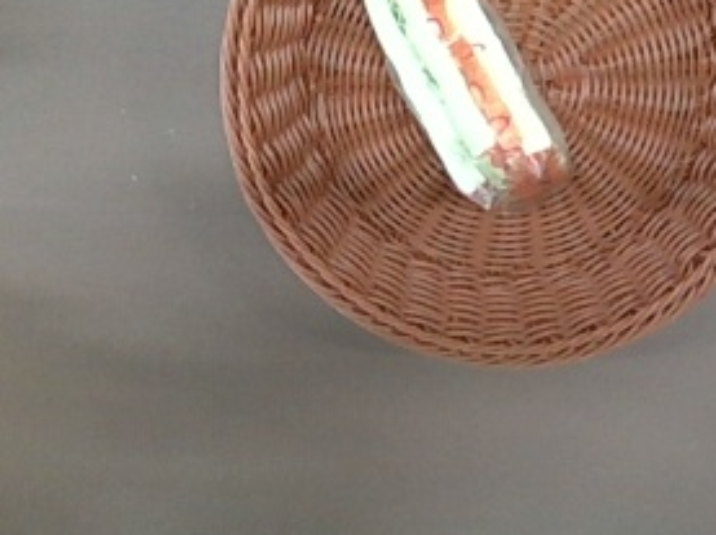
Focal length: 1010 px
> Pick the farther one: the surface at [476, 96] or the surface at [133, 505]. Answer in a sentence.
Of the surface at [476, 96] and the surface at [133, 505], the one with the larger depth is the surface at [133, 505].
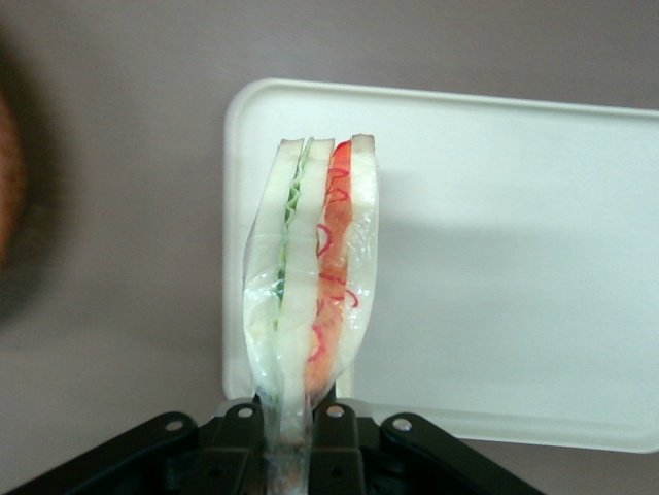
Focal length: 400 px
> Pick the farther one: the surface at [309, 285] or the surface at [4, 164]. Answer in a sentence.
Of the surface at [309, 285] and the surface at [4, 164], the one with the larger depth is the surface at [4, 164].
